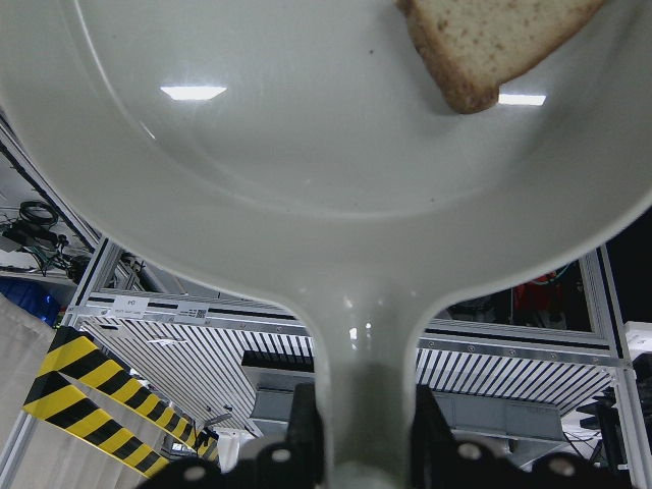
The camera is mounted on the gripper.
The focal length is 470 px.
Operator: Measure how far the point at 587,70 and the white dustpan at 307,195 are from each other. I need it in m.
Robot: My estimate is 0.114 m.
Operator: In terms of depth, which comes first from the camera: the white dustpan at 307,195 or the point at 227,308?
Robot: That's the white dustpan at 307,195.
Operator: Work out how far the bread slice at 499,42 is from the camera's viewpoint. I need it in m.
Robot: I'd say 0.170 m.
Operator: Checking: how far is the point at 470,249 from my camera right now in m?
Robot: 0.159 m or so.
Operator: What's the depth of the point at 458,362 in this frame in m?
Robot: Looks like 0.993 m.
